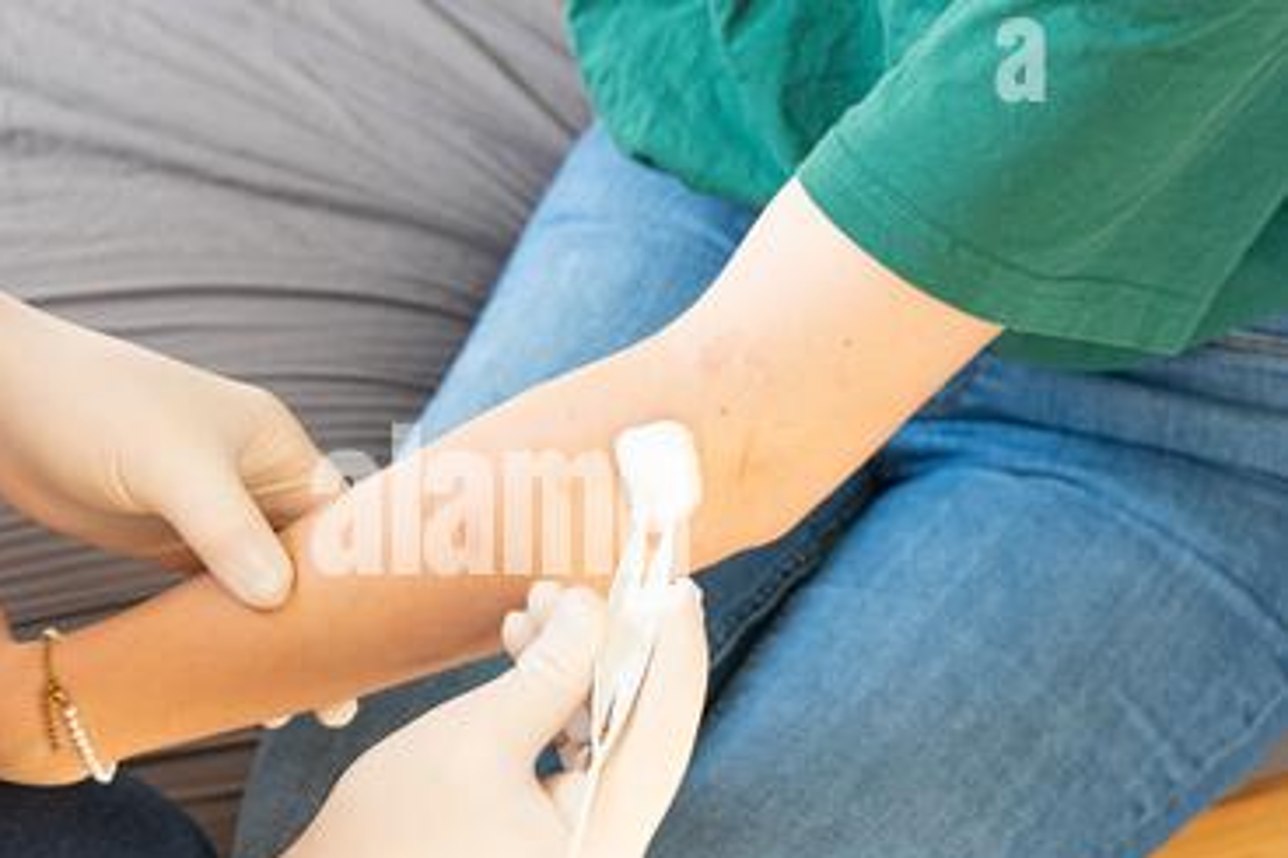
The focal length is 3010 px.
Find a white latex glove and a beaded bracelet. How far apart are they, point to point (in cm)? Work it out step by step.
White latex glove: pixel (421, 856), depth ≈ 88.5 cm
Beaded bracelet: pixel (68, 716), depth ≈ 96.2 cm
Difference across the image ≈ 12.1 cm
Depth difference = 96.2 − 88.5 = 7.7 cm
Distance = √(difference across the image² + depth difference²) = √(12.1² + 7.7²) = 14.3 cm
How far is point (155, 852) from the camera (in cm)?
102.4
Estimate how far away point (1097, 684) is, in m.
0.995
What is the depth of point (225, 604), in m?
0.947
